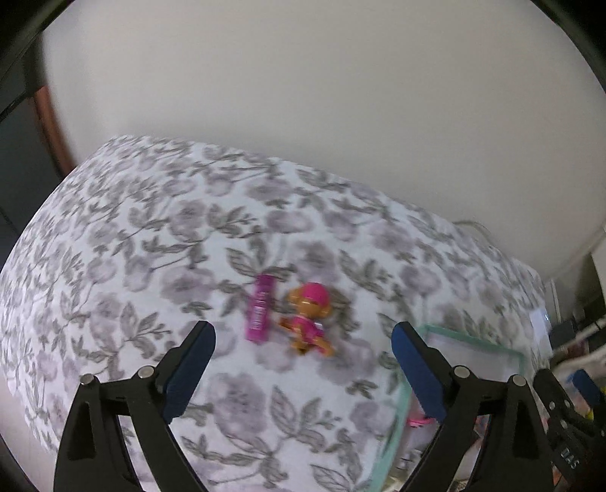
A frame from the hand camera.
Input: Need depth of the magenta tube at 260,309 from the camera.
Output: Around 25.2 centimeters.
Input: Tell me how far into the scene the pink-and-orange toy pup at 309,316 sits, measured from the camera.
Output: About 24.0 centimeters from the camera.
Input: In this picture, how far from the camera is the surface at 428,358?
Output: It's 7.6 centimeters away.
